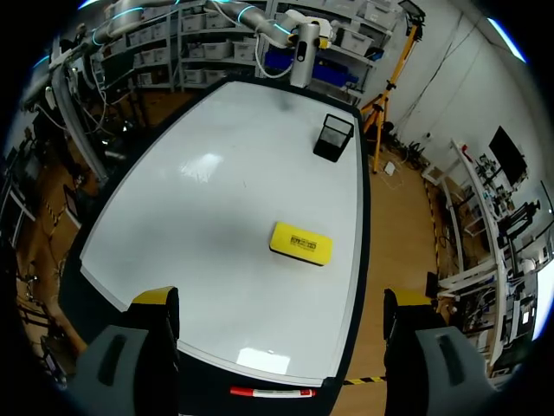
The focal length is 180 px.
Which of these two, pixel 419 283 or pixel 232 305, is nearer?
pixel 232 305

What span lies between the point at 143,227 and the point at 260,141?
0.354m

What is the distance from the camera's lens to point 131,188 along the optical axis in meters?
0.323

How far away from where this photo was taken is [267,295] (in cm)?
28.0

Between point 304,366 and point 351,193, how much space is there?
1.269 feet

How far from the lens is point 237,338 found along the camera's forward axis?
0.234m

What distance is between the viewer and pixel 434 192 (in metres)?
1.827

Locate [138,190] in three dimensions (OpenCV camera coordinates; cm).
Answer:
(-33.2, -5.0, 32.5)

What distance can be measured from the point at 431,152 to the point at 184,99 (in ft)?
12.293

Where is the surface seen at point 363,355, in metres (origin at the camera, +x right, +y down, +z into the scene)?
(0.556, 0.968, 0.850)

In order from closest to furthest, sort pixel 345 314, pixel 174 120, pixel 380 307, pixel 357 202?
pixel 345 314 → pixel 357 202 → pixel 174 120 → pixel 380 307

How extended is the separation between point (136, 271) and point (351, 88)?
215.0 cm

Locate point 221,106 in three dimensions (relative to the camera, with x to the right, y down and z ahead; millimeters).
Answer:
(-207, -363, 528)

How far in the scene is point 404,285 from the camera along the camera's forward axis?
3.760 ft

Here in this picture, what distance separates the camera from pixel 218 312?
25.0cm

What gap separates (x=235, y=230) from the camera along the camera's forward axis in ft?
1.072

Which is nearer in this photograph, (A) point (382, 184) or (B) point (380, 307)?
(B) point (380, 307)

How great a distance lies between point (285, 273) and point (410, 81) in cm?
264.9

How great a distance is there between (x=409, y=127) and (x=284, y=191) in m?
2.680

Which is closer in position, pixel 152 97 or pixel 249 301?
pixel 249 301

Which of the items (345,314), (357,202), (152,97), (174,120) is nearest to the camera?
(345,314)

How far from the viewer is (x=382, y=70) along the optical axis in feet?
4.778

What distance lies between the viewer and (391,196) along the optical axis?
159.9 cm
